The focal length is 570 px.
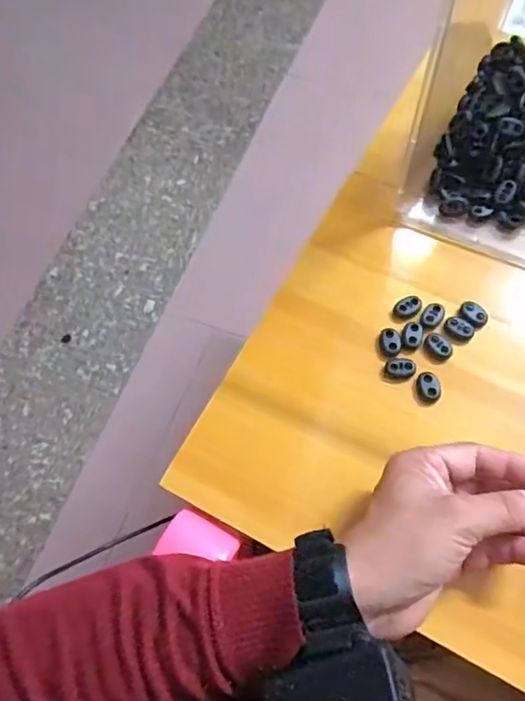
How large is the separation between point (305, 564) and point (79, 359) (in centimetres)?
81.0

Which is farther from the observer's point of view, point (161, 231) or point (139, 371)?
point (161, 231)

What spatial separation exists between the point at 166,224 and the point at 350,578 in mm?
934

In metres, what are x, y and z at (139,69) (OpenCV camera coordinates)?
(-0.302, -0.686, 1.428)

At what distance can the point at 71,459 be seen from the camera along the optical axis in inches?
36.17

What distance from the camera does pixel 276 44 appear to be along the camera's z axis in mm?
1326

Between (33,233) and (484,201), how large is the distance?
0.866 metres

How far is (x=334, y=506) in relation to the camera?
38.6 centimetres

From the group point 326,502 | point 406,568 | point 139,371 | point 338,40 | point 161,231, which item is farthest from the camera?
point 338,40

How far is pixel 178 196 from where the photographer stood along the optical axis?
3.725 ft

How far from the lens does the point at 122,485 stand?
986 millimetres

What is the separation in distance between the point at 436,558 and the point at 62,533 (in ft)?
2.495

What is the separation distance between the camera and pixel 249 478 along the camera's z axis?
39.0 centimetres

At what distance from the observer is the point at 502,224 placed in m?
0.443

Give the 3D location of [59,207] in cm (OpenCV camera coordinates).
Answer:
(-40.4, -28.3, 115.1)

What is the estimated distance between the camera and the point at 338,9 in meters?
1.253

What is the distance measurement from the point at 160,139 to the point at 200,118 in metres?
0.101

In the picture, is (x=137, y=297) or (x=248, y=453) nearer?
(x=248, y=453)

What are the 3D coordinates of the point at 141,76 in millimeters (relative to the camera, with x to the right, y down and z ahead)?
(-299, -673, 1435)

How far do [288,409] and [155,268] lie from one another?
723mm

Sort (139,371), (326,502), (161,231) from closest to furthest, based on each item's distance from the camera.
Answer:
(326,502), (139,371), (161,231)

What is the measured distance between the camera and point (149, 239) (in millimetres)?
1101

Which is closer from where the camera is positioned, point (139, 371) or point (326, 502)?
point (326, 502)
